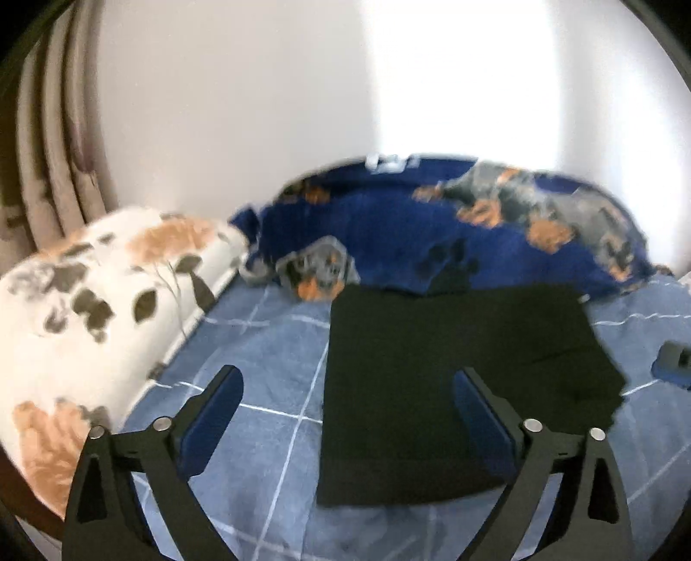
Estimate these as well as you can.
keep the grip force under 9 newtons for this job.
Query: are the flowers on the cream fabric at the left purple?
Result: no, they're peachy orange
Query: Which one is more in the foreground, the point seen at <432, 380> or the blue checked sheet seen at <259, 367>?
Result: The point seen at <432, 380>.
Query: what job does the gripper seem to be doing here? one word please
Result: folding
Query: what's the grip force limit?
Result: 9 newtons
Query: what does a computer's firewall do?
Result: blocks unwanted network traffic
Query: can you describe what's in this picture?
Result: a dark piece of cloth lies folded on a blue bedsheet with white lines, with two gripper jaws in the foreground. behind it is a bunched-up navy blanket with grey and orange patterns, and a cream floral fabric that looks like a pillow is on the left. there's a pale wall at the back and a bit of curtain in the top left.
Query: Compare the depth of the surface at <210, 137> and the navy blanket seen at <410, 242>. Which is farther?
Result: The surface at <210, 137>.
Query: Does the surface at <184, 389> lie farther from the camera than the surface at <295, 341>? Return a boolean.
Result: False
